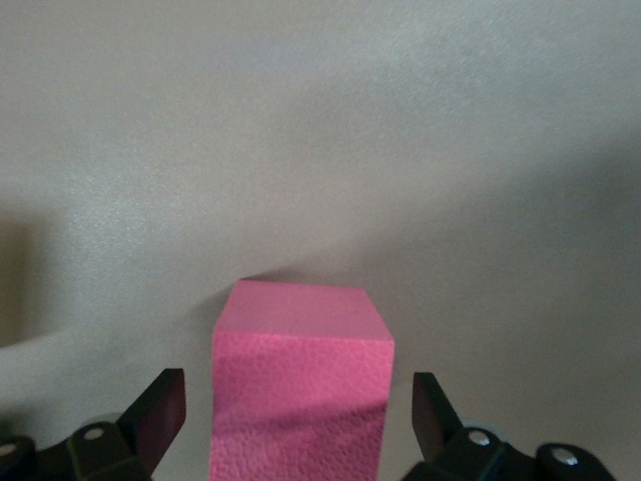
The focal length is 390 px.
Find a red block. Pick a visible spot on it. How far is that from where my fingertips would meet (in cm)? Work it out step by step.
Where the fingertips would meet: at (299, 391), depth ≈ 16.4 cm
Red block: at (301, 391), depth ≈ 12.9 cm
Forward = object depth - fingertip depth = 12.9 - 16.4 = -3.5 cm
Right of the fingertips ≈ 0.3 cm
Down from the fingertips ≈ -1.4 cm
Total distance = √(forward² + right² + down²) = √((-3.5)² + 0.3² + (-1.4)²) = 3.8 cm
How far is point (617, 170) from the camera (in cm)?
18.3
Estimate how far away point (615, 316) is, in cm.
19.8
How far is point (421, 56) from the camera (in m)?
0.166
